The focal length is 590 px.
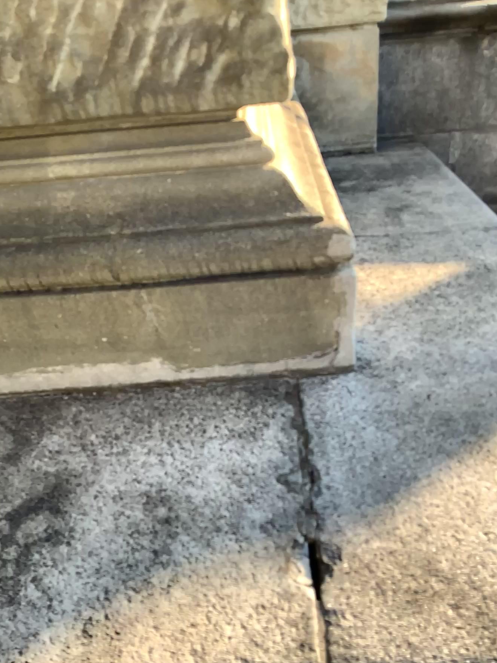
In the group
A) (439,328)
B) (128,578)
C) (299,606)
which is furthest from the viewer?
(439,328)

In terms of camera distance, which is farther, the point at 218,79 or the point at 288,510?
the point at 218,79

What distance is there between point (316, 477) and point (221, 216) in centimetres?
54

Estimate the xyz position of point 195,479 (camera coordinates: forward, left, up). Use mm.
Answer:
(1080, 95, -269)

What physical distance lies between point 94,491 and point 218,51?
83 cm

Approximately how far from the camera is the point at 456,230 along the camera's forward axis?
76.7 inches

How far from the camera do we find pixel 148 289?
3.97ft

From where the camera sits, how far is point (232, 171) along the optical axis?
3.99 feet

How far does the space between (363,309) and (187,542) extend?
809 mm

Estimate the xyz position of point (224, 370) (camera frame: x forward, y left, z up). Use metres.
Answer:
(1.30, 0.05, -0.09)

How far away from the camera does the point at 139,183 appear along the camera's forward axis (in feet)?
4.03

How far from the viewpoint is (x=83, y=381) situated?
1320 mm

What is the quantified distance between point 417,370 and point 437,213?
99 cm

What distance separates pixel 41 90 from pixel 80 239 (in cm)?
28

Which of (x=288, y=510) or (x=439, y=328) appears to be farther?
(x=439, y=328)

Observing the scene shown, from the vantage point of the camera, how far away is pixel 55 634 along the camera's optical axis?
86cm

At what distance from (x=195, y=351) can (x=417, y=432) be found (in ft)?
1.58

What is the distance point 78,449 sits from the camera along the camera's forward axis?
46.4 inches

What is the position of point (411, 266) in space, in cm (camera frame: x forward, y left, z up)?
(174, -48, 19)

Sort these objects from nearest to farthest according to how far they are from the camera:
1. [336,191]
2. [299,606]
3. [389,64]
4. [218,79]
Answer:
1. [299,606]
2. [218,79]
3. [336,191]
4. [389,64]

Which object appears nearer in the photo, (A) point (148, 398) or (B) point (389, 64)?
(A) point (148, 398)

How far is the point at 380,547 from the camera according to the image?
92 cm

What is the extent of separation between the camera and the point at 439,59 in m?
2.92
